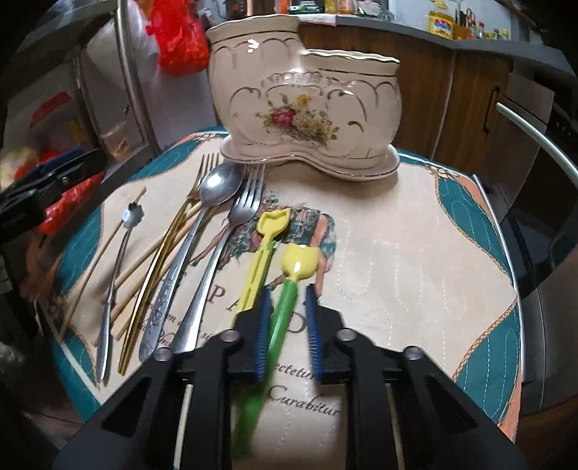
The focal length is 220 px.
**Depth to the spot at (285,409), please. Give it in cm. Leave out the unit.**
8.6

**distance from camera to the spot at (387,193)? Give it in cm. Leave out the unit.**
18.7

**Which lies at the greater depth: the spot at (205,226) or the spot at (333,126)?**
spot at (205,226)

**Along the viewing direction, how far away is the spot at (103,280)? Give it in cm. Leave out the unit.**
13.9

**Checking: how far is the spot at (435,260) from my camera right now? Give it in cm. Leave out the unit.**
13.7

